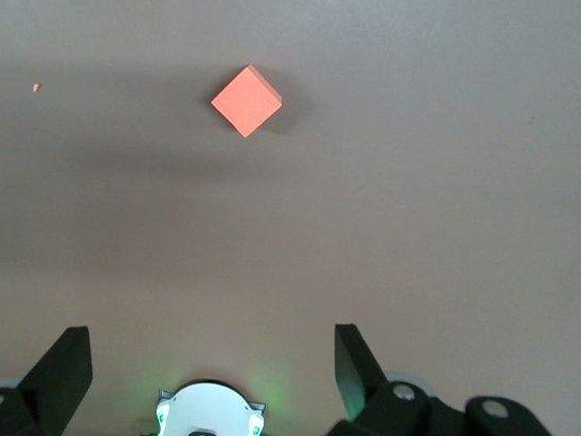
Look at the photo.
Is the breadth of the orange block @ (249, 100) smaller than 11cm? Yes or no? yes
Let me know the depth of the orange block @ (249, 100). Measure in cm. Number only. 48.4
